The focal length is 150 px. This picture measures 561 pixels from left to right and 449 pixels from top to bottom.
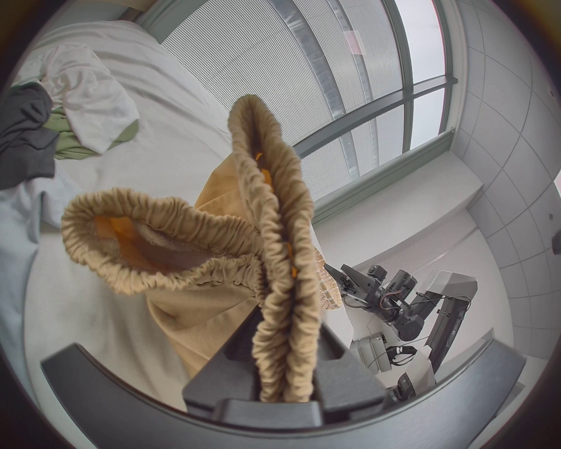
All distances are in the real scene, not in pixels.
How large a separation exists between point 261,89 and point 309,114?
45.7cm

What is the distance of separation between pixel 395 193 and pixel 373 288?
212.0cm

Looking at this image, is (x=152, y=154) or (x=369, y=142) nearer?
(x=152, y=154)

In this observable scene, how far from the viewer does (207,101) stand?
1.896ft

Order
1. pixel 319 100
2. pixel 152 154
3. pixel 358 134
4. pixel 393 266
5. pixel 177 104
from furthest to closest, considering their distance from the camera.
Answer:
pixel 393 266 > pixel 358 134 > pixel 319 100 > pixel 177 104 > pixel 152 154

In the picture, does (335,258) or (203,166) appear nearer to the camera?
(203,166)

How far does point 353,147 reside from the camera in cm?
137.3

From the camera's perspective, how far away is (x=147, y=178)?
193 mm

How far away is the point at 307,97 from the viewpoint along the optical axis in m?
0.976

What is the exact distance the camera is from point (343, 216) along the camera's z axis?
2026 millimetres

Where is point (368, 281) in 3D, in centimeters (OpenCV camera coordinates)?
(18.5, 11.8, 27.8)

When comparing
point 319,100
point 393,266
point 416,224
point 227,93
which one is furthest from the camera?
point 393,266

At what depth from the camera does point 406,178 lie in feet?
5.681

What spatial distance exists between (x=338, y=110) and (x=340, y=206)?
45.98 inches

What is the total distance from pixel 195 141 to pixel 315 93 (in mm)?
1141

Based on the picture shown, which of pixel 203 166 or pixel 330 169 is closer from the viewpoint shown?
pixel 203 166

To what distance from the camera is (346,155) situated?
143.5cm

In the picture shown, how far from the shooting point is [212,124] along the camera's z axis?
501mm

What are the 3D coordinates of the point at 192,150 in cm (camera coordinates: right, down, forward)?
(-22.0, -18.9, 32.7)

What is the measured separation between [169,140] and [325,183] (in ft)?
5.428

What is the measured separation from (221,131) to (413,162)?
234.0cm

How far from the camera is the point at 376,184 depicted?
5.779 feet

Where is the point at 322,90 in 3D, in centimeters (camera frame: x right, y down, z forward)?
(33.7, -107.7, 94.1)
